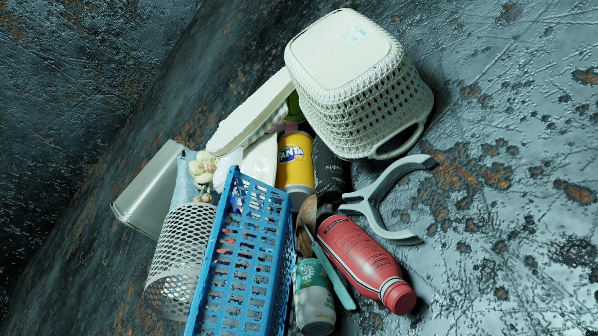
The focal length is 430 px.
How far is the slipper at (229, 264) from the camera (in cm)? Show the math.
Edges: (247, 232), (213, 299)
Physical size across the line of sight ≈ 12.6 cm
Size in the image = √((247 − 213)² + (299 − 232)²) = 75 px
Depth = focal length × physical size ÷ size in the image = 430 × 12.6 ÷ 75 = 72.2 cm
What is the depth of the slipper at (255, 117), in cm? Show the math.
Edges: (212, 155), (293, 83)
Physical size across the line of sight ≈ 20.4 cm
Size in the image = √((293 − 212)² + (155 − 83)²) = 108 px
Depth = focal length × physical size ÷ size in the image = 430 × 20.4 ÷ 108 = 81.2 cm
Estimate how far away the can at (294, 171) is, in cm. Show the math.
Edges: (294, 130), (294, 212)
Physical size across the line of sight ≈ 14.8 cm
Size in the image = 212 − 130 = 82 px
Depth = focal length × physical size ÷ size in the image = 430 × 14.8 ÷ 82 = 77.6 cm
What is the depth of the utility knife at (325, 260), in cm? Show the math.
Edges: (299, 218), (354, 310)
Physical size across the line of sight ≈ 14.8 cm
Size in the image = √((354 − 299)² + (310 − 218)²) = 107 px
Depth = focal length × physical size ÷ size in the image = 430 × 14.8 ÷ 107 = 59.5 cm
